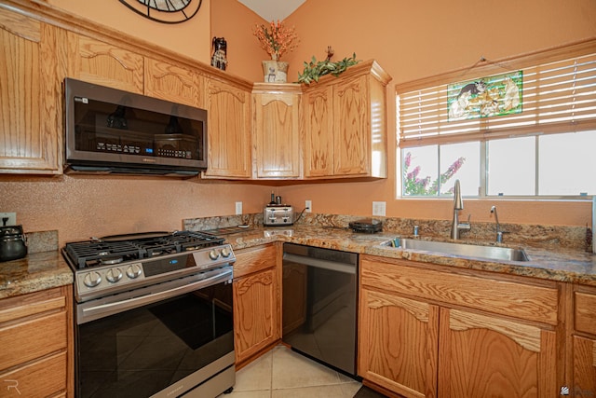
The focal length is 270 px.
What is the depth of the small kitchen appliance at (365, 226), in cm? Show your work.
Endpoints: (348, 226), (382, 226)
Physical size ~ 28.4 cm
Size in pixels = 382 - 348 = 34 px
Depth = focal length * physical size / size in pixels = 270 * 28.4 / 34 = 225.5 cm
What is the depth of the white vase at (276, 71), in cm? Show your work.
Endpoints: (262, 65), (288, 65)
Physical size ~ 24.9 cm
Size in pixels = 288 - 262 = 26 px
Depth = focal length * physical size / size in pixels = 270 * 24.9 / 26 = 258.6 cm
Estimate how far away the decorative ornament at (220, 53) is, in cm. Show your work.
Endpoints: (220, 37), (218, 69)
Physical size ~ 27.0 cm
Size in pixels = sqrt((220 - 218)**2 + (69 - 37)**2) = 32 px
Depth = focal length * physical size / size in pixels = 270 * 27.0 / 32 = 227.8 cm
